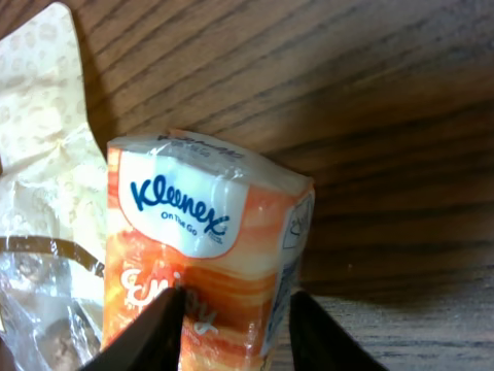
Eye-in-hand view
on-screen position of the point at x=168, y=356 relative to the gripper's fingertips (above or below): below
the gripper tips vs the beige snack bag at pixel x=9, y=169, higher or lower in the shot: lower
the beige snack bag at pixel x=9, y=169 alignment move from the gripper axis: left by 79mm and up by 28mm
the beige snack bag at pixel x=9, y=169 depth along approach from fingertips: 34mm
